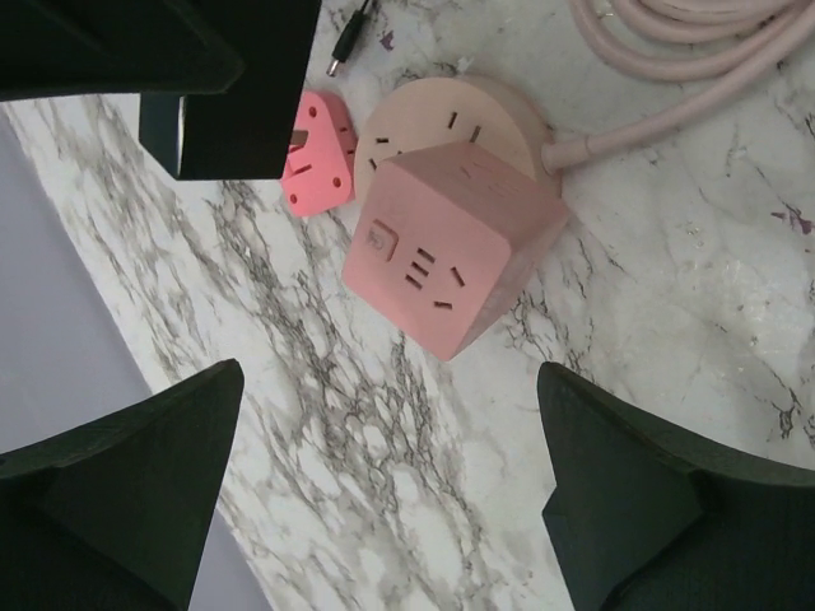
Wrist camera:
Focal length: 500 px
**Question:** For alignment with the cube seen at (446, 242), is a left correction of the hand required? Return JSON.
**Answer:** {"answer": false}

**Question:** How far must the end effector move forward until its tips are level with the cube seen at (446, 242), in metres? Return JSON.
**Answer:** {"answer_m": 0.048}

